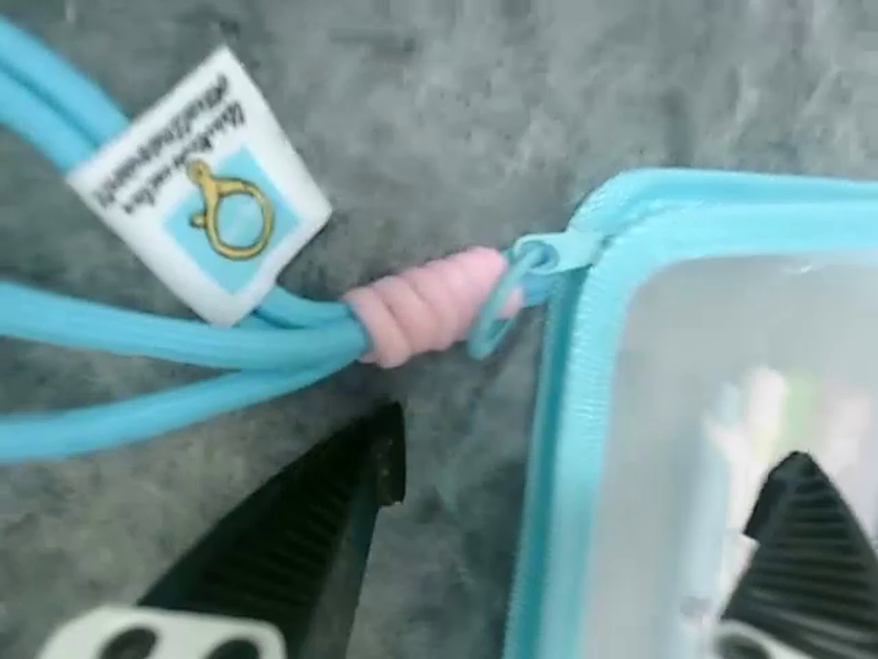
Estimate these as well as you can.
The ribbed pink sleeve located at (x=427, y=306) measures 17 millimeters across.
The 3D distance between the ribbed pink sleeve located at (x=427, y=306) and the folded white tag located at (x=203, y=186) comes to 41 millimeters.
